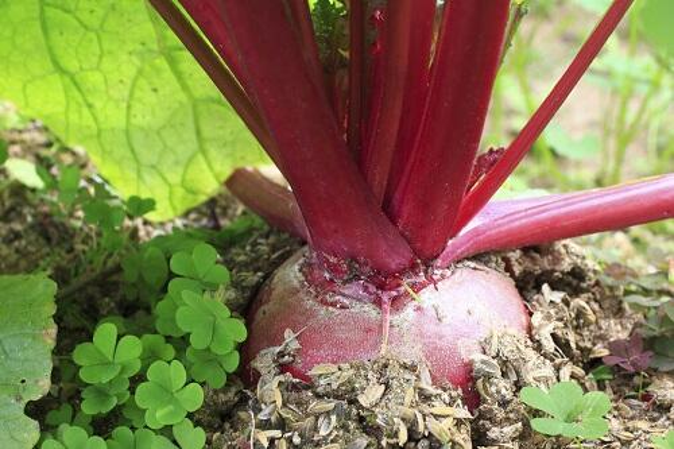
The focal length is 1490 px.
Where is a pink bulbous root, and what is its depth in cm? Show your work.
Pixel: (407, 328)
Endpoints: (248, 317), (526, 320)
Size in the image = √((526 − 248)² + (320 − 317)²) = 278 px
Actual size ≈ 7.3 cm
Distance from the camera = focal length × actual size / size in the image = 1490 × 7.3 / 278 = 39.1 cm
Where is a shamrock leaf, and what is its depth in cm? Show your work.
Pixel: (568, 410)
Endpoints: (521, 398), (607, 421)
Size in the image = √((607 − 521)² + (421 − 398)²) = 89 px
Actual size ≈ 2.3 cm
Distance from the camera = focal length × actual size / size in the image = 1490 × 2.3 / 89 = 38.5 cm
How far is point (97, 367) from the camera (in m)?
0.394
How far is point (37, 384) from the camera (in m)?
0.386
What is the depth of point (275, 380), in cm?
38.8
